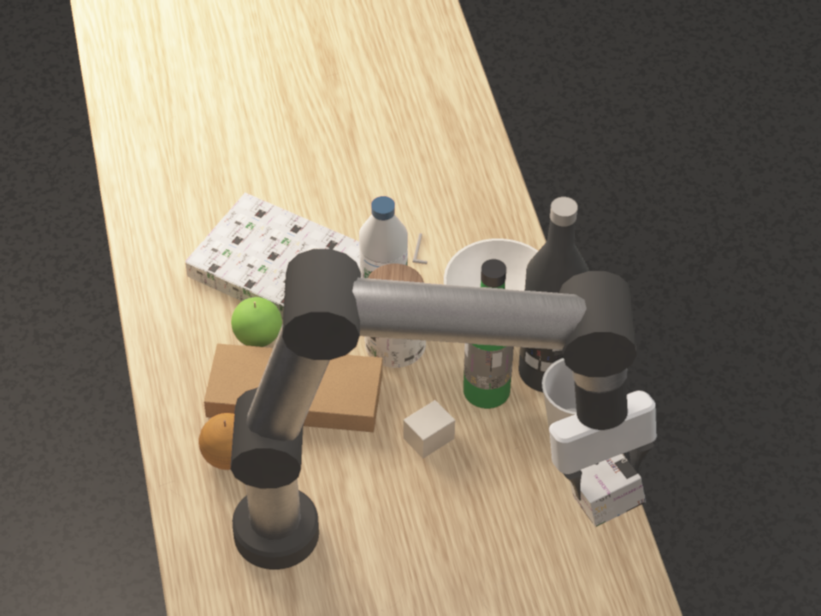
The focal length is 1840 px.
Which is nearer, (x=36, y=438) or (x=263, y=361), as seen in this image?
(x=263, y=361)

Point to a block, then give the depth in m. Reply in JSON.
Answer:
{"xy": [428, 429], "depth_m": 2.227}

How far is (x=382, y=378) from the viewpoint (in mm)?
2327

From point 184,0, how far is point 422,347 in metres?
0.782

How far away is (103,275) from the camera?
140.33 inches

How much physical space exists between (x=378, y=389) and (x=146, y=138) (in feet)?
1.888

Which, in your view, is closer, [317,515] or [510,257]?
[317,515]

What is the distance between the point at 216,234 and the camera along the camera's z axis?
244.5 centimetres

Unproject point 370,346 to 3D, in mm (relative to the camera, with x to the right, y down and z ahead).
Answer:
(-50, 48, 2322)

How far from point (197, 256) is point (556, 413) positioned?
541 millimetres

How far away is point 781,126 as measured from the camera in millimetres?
3840

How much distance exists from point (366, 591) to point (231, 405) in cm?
30.0

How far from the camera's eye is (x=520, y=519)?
219.0 cm

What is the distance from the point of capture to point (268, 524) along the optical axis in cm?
210.5

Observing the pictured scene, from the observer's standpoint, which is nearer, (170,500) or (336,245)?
(170,500)

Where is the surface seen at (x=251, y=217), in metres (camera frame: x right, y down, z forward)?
(-0.214, -0.121, 2.465)

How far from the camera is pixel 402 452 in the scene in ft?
7.392

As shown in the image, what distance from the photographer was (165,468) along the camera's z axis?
2.236 meters
